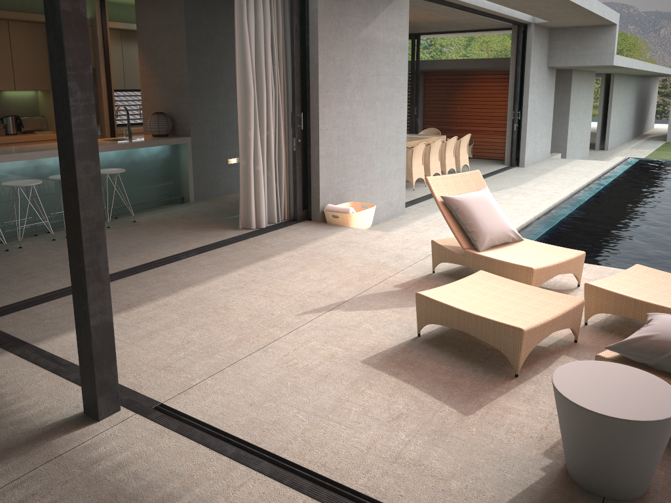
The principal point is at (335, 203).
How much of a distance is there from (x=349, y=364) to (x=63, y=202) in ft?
5.83

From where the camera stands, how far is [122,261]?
209 inches

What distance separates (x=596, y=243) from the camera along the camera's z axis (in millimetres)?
7082

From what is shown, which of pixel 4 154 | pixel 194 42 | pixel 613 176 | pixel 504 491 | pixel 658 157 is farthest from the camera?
pixel 658 157

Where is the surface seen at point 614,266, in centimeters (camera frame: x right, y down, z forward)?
(297, 68, 616)

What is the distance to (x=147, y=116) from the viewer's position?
834cm

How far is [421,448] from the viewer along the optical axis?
102 inches

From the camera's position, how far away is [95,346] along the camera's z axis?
8.86ft

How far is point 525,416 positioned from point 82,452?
2.05 metres

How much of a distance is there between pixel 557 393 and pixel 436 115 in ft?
58.2

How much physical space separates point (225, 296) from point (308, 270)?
2.87 feet

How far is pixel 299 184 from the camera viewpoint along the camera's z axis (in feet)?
22.3

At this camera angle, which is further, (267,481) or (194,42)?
(194,42)

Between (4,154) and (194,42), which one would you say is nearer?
(4,154)

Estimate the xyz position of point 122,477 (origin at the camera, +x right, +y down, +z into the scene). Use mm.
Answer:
(-869, 1124, 2366)

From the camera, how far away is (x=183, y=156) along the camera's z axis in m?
7.94

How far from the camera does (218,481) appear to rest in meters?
2.35

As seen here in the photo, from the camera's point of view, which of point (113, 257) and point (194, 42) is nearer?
point (113, 257)

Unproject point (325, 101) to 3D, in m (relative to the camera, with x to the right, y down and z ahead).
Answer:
(-0.12, -1.18, 6.72)

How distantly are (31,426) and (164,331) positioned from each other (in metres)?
1.16

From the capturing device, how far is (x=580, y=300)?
355 cm

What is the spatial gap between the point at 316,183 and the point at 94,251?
14.1 ft

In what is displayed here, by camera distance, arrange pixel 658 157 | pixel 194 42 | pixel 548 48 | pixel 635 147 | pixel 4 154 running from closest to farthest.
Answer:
1. pixel 4 154
2. pixel 194 42
3. pixel 548 48
4. pixel 658 157
5. pixel 635 147
